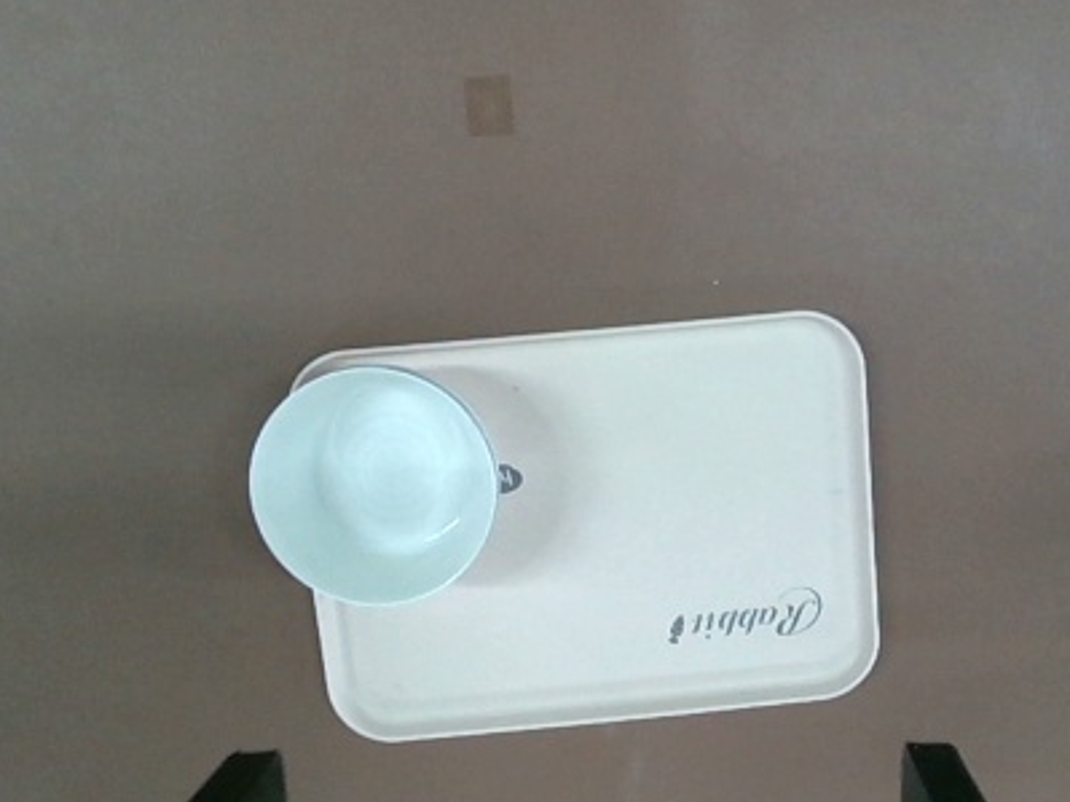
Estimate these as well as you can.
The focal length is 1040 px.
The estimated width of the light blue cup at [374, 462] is 0.120 meters.
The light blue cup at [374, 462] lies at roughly 0.547 meters from the camera.
